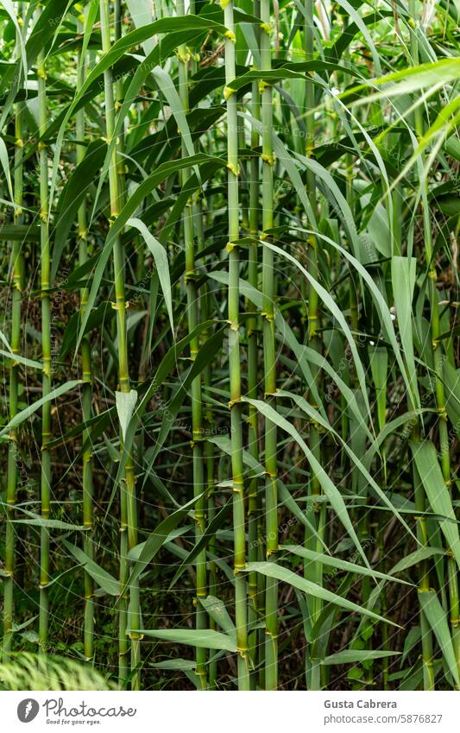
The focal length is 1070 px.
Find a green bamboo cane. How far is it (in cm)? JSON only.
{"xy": [86, 398], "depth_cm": 277.3}
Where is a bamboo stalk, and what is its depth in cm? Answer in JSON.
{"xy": [256, 373], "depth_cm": 268.5}
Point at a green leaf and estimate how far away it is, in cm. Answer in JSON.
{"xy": [315, 468], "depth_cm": 225.2}
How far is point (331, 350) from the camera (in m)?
2.737
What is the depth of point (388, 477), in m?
3.011
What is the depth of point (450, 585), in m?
2.640
